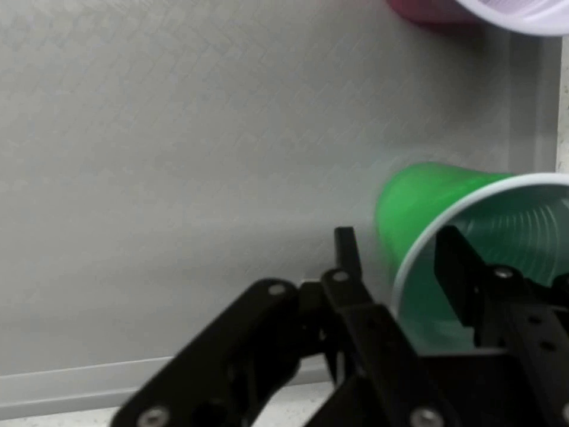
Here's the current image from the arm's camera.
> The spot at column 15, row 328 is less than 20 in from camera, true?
yes
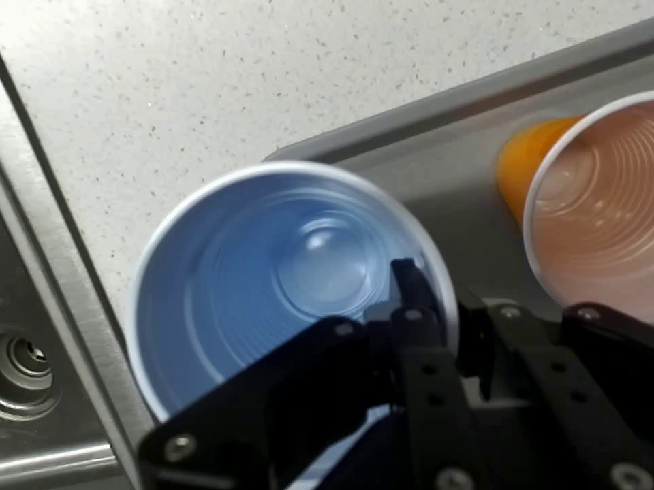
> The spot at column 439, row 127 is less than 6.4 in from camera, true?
no
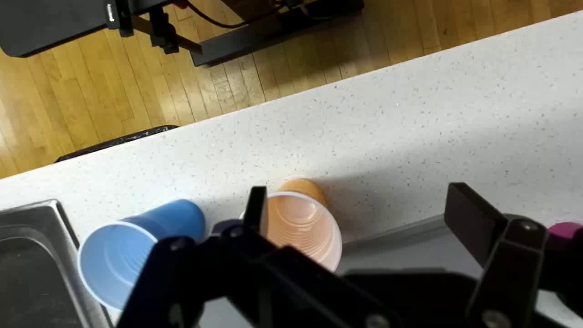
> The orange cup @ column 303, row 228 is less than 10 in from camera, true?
no
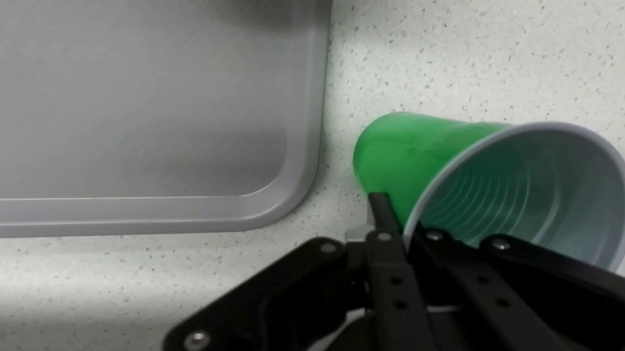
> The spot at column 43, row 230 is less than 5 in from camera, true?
no
